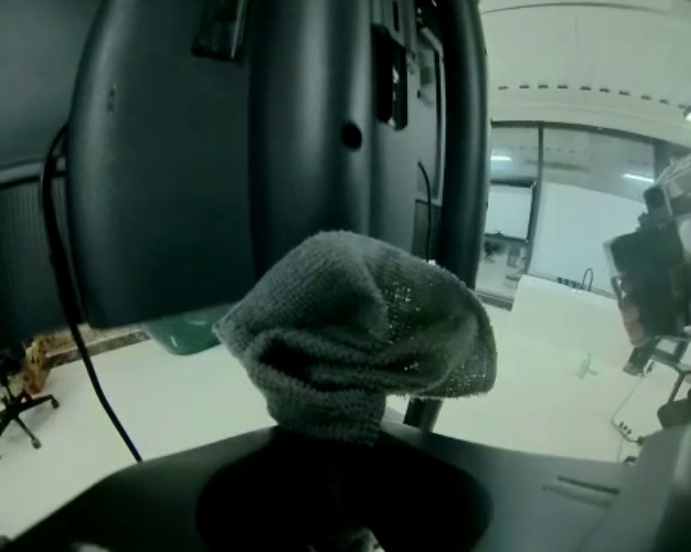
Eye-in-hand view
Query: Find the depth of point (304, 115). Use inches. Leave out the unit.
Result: 6.8
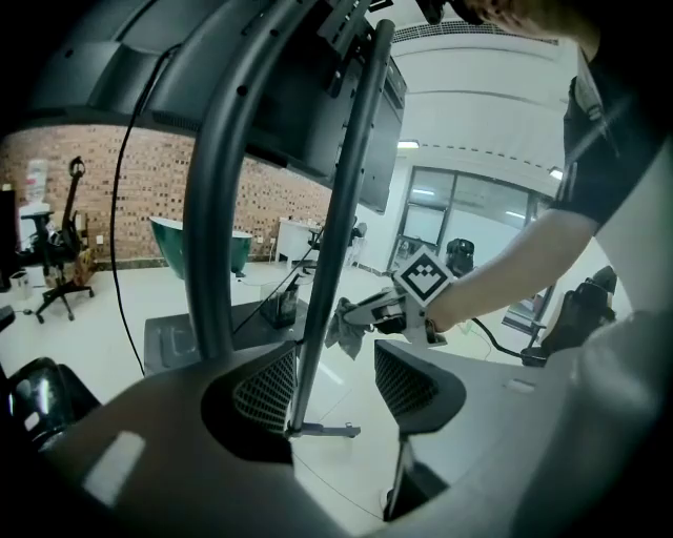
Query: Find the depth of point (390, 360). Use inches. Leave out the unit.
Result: 2.9
